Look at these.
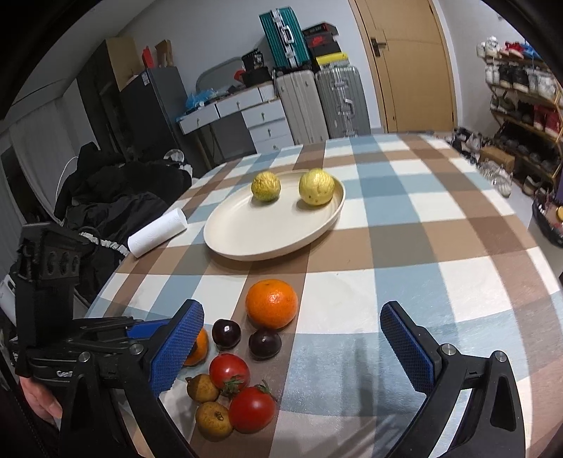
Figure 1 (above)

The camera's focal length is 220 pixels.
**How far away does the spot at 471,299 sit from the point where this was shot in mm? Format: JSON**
{"value_mm": 137}

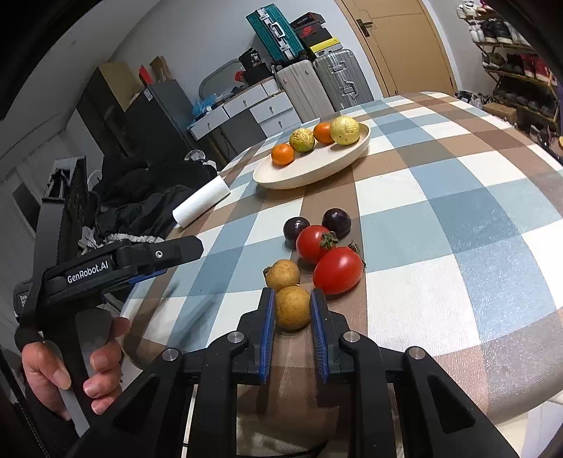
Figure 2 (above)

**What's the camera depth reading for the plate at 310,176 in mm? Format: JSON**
{"value_mm": 258}

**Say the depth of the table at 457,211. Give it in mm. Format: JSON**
{"value_mm": 142}

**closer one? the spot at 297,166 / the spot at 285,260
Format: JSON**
{"value": "spot at 285,260"}

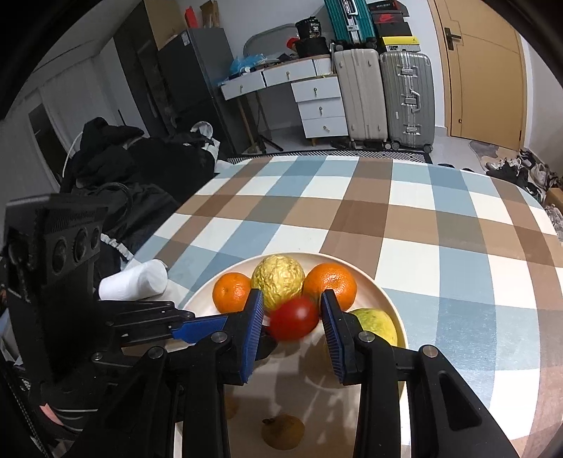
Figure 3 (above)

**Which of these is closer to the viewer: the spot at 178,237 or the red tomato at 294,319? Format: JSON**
{"value": "red tomato at 294,319"}

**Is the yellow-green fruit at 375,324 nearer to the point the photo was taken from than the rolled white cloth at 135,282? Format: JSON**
{"value": true}

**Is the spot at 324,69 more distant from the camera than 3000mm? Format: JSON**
{"value": false}

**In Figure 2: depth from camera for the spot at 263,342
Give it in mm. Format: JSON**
{"value_mm": 81}

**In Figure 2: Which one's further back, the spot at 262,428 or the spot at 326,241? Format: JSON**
{"value": "spot at 326,241"}

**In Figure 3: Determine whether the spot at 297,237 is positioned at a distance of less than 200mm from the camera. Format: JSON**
{"value": false}

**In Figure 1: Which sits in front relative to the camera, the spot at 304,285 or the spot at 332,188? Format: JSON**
{"value": "spot at 304,285"}

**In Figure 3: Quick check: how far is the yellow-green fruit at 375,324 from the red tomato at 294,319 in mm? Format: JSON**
{"value_mm": 54}

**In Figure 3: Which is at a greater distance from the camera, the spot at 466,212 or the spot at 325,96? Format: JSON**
{"value": "spot at 325,96"}

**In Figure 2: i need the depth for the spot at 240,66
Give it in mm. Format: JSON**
{"value_mm": 1752}

